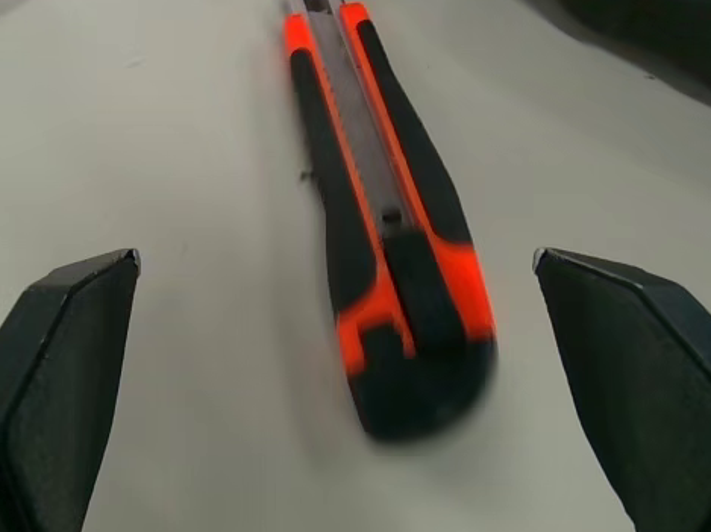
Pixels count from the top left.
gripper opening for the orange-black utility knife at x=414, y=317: 0.031 metres
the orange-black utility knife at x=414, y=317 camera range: 0.126 metres
